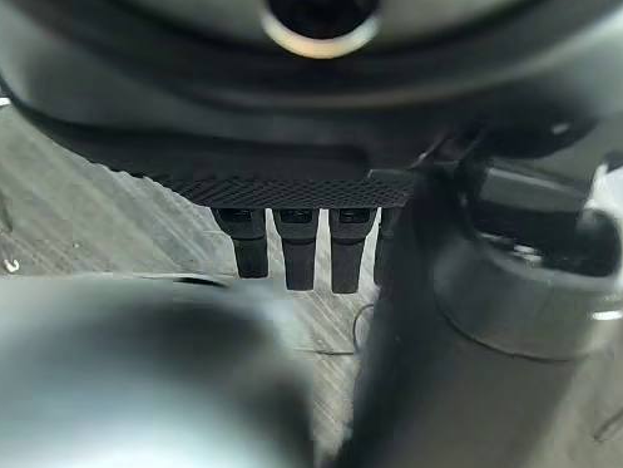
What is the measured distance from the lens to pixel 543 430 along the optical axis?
5.8 cm

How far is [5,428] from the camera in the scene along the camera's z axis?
7.6 centimetres

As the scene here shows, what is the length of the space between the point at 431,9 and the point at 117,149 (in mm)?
47

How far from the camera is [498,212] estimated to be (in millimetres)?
54

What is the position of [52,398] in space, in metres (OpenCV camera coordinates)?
(-0.057, 0.036, 0.083)

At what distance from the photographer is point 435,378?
0.059m

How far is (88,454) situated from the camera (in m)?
0.072

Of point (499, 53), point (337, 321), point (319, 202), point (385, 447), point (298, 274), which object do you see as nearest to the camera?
point (499, 53)

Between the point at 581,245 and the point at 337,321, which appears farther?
the point at 337,321

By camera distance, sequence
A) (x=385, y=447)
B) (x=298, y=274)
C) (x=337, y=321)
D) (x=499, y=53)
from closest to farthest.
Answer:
1. (x=499, y=53)
2. (x=385, y=447)
3. (x=298, y=274)
4. (x=337, y=321)

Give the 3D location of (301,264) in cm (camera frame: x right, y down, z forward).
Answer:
(-0.4, 1.3, 15.8)

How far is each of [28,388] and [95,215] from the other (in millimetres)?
618

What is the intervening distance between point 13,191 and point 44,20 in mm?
698

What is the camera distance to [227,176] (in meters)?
0.065

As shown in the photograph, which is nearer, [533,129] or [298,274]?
[533,129]

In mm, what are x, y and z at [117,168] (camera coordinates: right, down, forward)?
(-31, -10, 65)

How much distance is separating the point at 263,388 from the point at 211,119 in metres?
0.062

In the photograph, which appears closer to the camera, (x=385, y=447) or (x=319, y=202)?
(x=385, y=447)

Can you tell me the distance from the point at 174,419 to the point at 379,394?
0.043 m

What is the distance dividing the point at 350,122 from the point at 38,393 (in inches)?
3.47

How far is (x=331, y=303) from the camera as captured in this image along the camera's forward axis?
0.777 m

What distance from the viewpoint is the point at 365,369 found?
0.071 metres

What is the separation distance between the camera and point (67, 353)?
0.094 m
